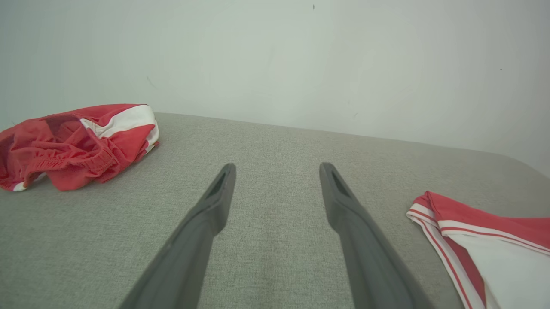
### depth from camera for the point at (139, 94)
Use cm. Reply in plain English.
Looks like 58.0cm.

### I want to know how far the point at (374, 205) is from the camera. Use cm. Reply in plain English.
Roughly 26.9cm from the viewpoint.

### What is the distance between the camera and the point at (294, 269)? Use cm. Reply in plain English.
Roughly 19.5cm.

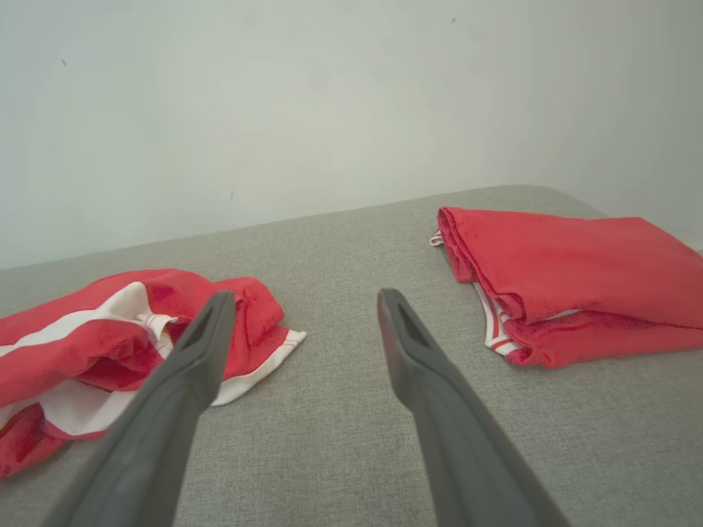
### depth from camera for the point at (352, 420)
Use cm. Reply in plain English.
Looks like 21.3cm.

### I want to know how far the point at (6, 320) is from the camera. Use cm. Reply in plain English.
Roughly 25.1cm from the viewpoint.

### What is the distance between the camera and the point at (663, 263)? Use cm. Reply in plain English.
Roughly 27.8cm.

